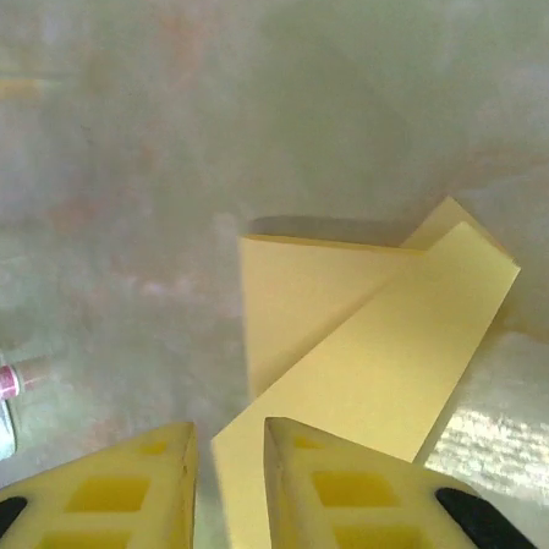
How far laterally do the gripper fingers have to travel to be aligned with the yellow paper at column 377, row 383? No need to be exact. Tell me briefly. Something like 4 centimeters right.
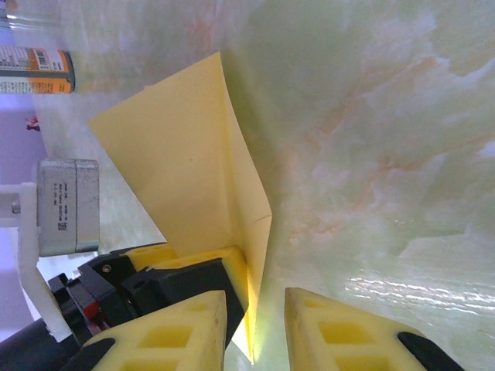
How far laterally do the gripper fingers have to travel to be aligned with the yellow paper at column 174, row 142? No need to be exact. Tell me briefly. Something like 5 centimeters left.
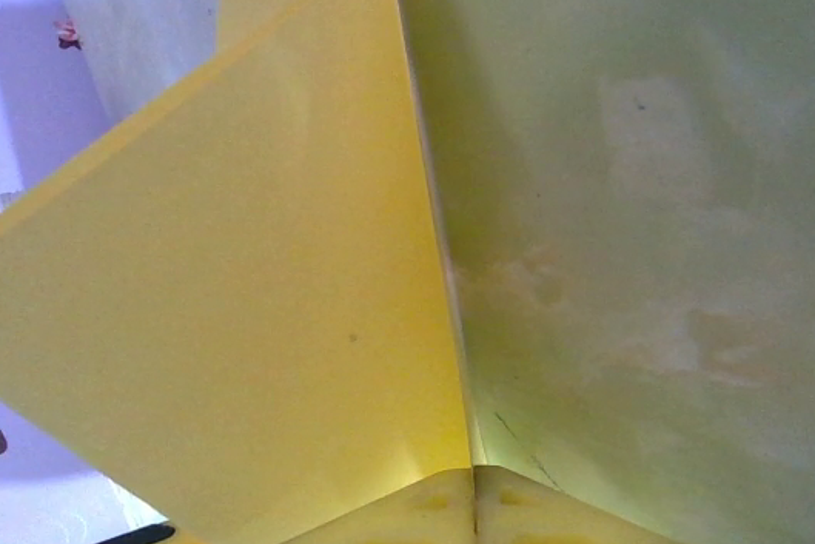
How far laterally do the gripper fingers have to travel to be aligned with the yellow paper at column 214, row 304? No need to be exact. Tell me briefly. Something like 4 centimeters left.
